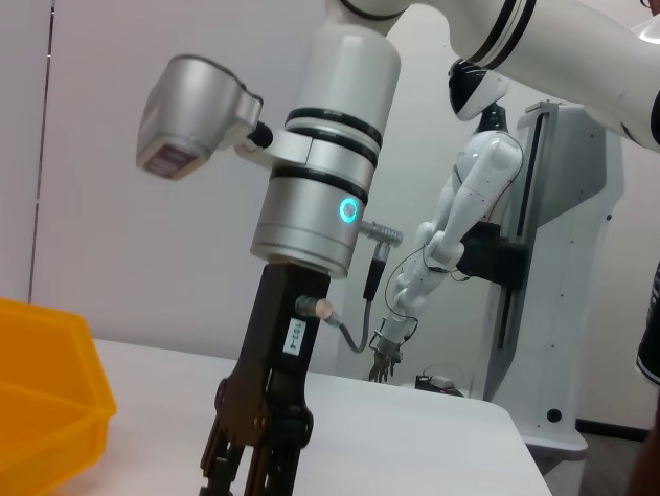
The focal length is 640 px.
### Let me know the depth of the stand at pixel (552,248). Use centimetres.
Its depth is about 194 centimetres.

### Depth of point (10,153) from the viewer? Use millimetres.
Estimated at 743 millimetres.

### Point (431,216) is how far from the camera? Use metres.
It's roughly 2.62 metres from the lens.

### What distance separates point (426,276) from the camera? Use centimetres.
Estimated at 190 centimetres.

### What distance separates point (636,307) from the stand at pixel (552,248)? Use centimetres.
Roughly 103 centimetres in a straight line.

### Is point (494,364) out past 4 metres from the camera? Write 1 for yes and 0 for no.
0

